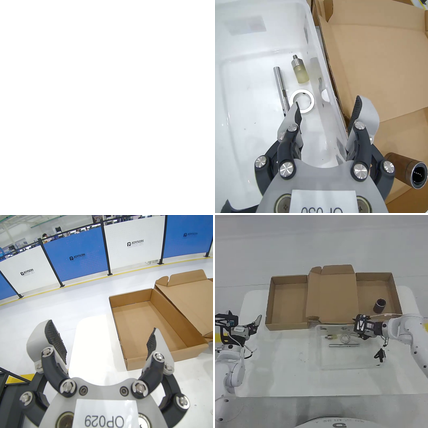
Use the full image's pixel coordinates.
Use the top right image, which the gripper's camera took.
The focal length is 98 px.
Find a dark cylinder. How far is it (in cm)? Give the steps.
Pixel: (405, 166)
Edge pixels: (401, 181), (409, 157)
Apparent span = sqrt((409 - 401)^2 + (181 - 157)^2) = 25 px
Actual span ≈ 5.0 cm
Depth = focal length * actual span / apparent span = 98 * 5.0 / 25 = 19.6 cm
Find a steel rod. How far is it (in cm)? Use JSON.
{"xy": [279, 85], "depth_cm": 20.0}
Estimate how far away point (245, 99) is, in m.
0.186
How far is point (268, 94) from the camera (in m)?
0.194
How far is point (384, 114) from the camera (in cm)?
17.1
